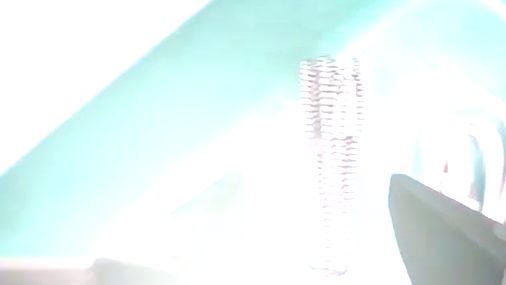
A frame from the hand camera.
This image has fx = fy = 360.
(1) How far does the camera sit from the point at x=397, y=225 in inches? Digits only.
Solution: 3.8
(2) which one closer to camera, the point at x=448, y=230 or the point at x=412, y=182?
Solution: point at x=448, y=230
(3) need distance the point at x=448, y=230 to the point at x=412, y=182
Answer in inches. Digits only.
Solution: 0.9
